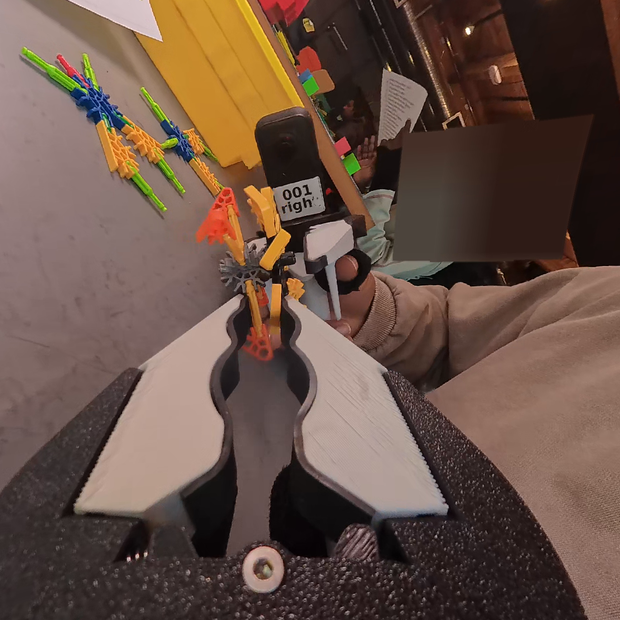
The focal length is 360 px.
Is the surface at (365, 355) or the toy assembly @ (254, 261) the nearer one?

surface at (365, 355)

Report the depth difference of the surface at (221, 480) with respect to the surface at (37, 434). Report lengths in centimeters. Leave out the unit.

-4.2

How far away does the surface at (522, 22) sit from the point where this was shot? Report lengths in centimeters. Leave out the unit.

364.7

